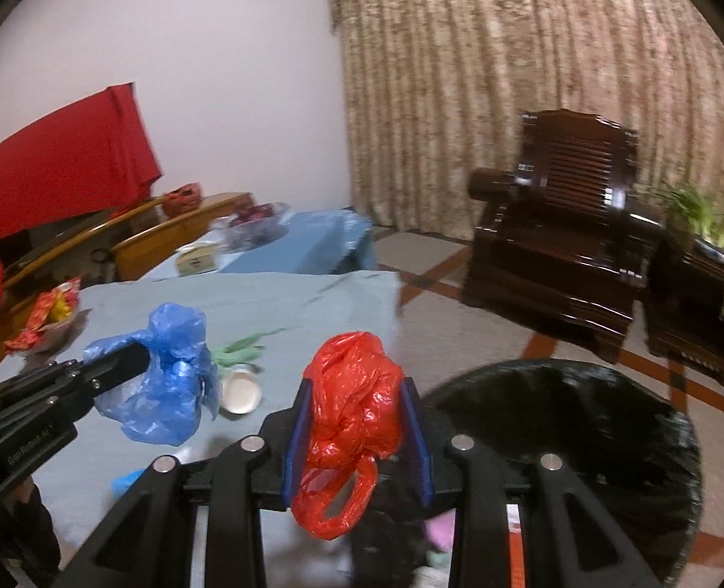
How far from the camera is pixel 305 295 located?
1.774 ft

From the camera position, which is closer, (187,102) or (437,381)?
(437,381)

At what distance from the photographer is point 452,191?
6.758ft

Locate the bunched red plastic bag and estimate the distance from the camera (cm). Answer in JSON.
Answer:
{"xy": [352, 406], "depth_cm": 9.6}

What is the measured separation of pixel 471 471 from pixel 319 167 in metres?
2.554

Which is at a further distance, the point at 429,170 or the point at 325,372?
the point at 429,170

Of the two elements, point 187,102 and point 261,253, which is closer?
point 261,253

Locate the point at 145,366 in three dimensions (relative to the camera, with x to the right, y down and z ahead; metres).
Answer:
(-0.116, 0.037, 0.128)

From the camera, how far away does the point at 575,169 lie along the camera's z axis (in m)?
1.221

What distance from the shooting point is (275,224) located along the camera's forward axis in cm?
86.0

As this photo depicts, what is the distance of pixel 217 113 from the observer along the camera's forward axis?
5.159 ft

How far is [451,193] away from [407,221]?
47.0cm

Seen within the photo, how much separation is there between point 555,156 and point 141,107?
7.800 ft

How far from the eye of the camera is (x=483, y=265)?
1.239m

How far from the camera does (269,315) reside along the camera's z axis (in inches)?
19.73

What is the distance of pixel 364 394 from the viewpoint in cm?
9.8

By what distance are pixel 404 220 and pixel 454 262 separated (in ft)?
2.497

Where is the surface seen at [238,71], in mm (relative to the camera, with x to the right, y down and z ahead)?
(-843, -1559, 1544)
